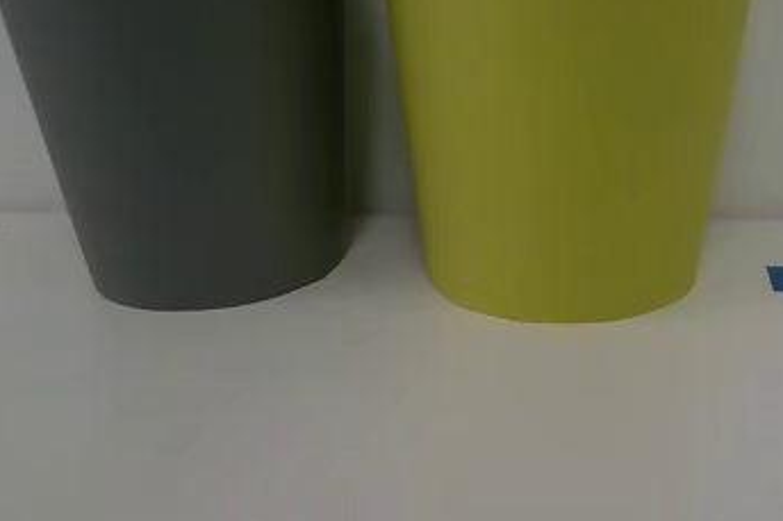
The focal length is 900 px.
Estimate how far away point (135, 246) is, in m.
0.48
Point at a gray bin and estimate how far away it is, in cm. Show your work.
Position in the image: (180, 60)
Edges: (25, 80), (341, 74)
Apparent size = sqrt((341 - 25)^2 + (80 - 74)^2) = 316 px
Physical size ≈ 16.5 cm
Depth = focal length * physical size / apparent size = 900 * 16.5 / 316 = 47.0 cm
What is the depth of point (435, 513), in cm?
32.8
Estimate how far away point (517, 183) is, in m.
0.43
